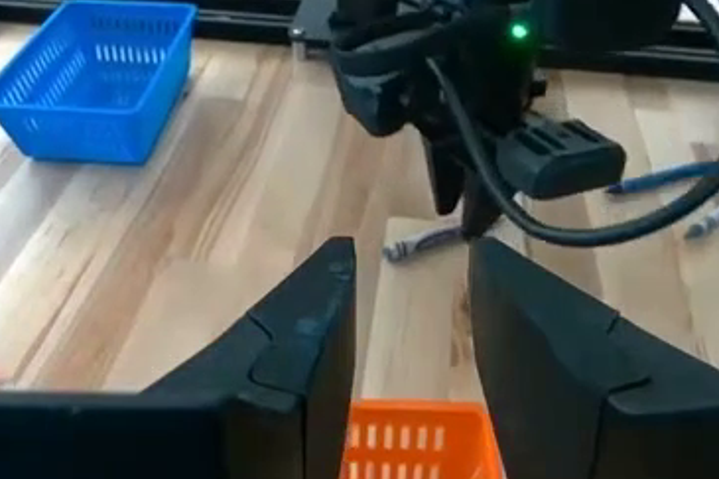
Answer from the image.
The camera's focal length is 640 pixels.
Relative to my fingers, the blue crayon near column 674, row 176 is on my right.
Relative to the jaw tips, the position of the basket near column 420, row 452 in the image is lower.
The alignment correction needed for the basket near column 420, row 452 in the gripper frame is 1.5 centimeters right and 15.5 centimeters down.
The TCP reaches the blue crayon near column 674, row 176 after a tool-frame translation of 21.2 centimeters right, 11.0 centimeters down and 32.5 centimeters forward.
